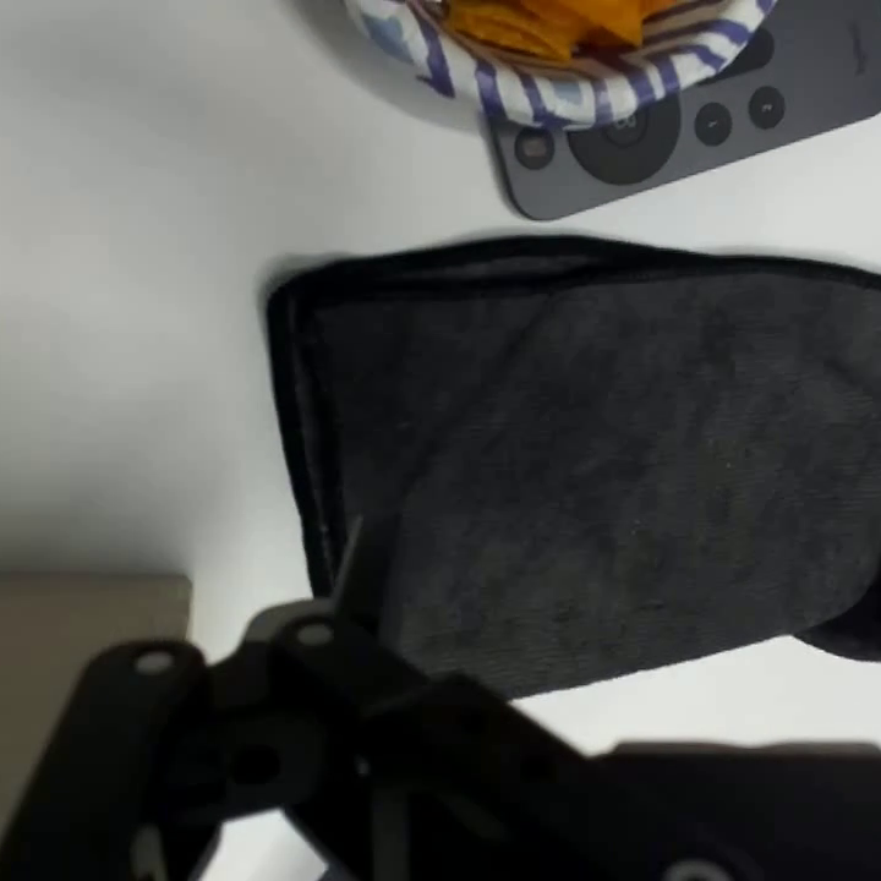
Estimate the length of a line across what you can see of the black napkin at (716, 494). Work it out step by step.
Real span ≈ 14.0 cm
Edge pixels: (693, 253), (732, 648)
Span in pixels = √((732 − 693)² + (648 − 253)²) = 397 px
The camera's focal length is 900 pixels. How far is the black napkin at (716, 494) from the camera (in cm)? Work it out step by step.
Distance = focal length × real span ÷ span in pixels = 900 × 14.0 ÷ 397 = 31.7 cm
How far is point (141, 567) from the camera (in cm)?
28.3
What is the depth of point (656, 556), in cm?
31.0
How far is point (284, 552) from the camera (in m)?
0.29
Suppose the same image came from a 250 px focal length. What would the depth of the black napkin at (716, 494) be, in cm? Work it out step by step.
Distance = focal length × real span ÷ span in pixels = 250 × 14.0 ÷ 397 = 8.8 cm
